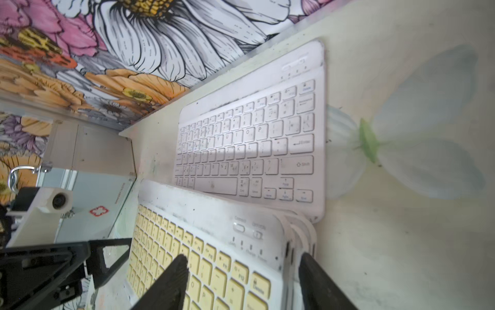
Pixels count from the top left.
The along-axis distance from the fingertips to the white-keyed keypad at pixel (254, 139) works out to 5 in.
For the TCP to aim directly at the yellow-keyed keypad at pixel (200, 263), the required in-plane correction is 2 in to the left and 2 in down.
